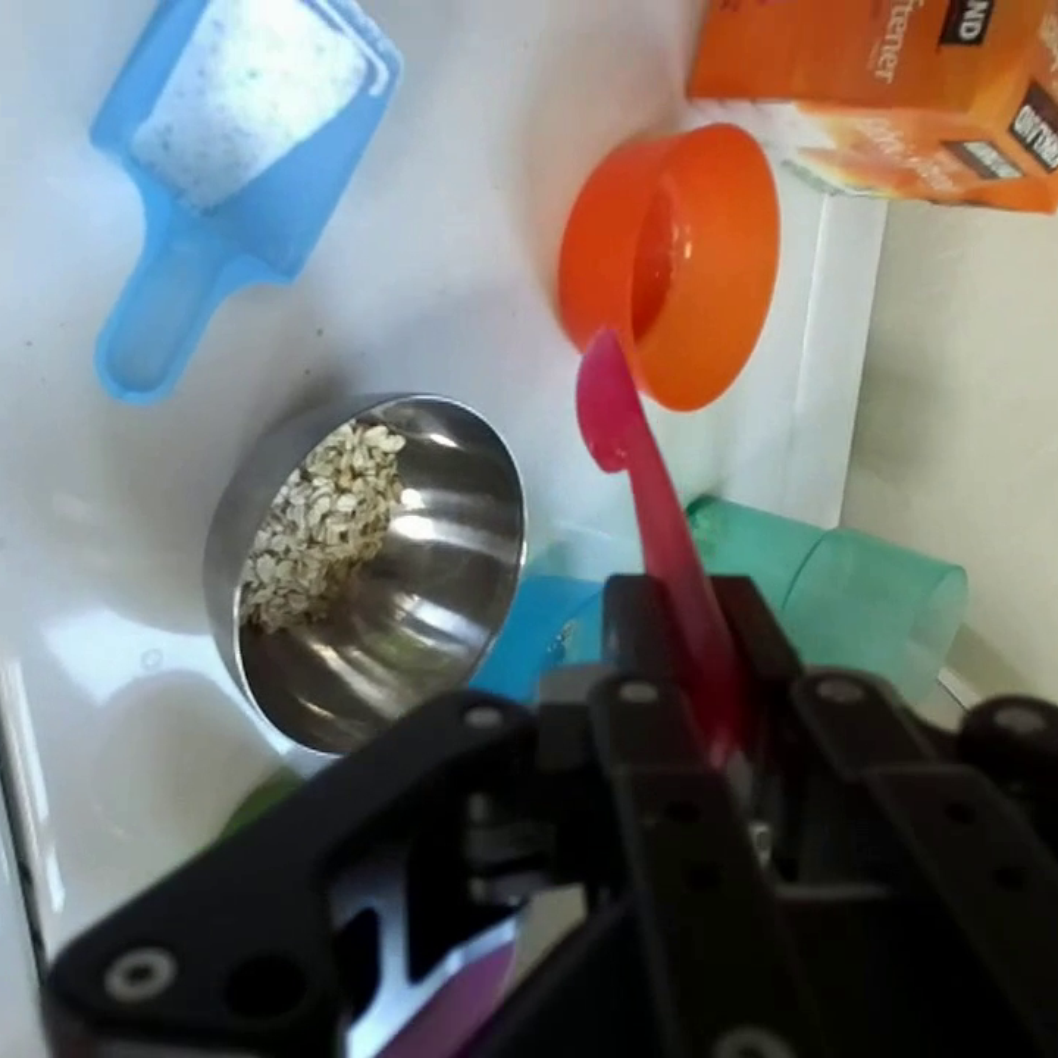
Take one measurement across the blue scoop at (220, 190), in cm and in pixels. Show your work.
Physical size ≈ 6.7 cm
Edge pixels: (93, 126), (317, 240)
Size in pixels = √((317 - 93)² + (240 - 126)²) = 251 px
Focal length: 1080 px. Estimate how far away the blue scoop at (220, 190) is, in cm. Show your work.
Depth = focal length × physical size / size in pixels = 1080 × 6.7 / 251 = 28.8 cm
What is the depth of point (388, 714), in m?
0.377
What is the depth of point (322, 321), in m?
0.374
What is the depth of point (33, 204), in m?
0.294
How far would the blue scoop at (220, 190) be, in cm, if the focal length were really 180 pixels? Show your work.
Depth = focal length × physical size / size in pixels = 180 × 6.7 / 251 = 4.8 cm
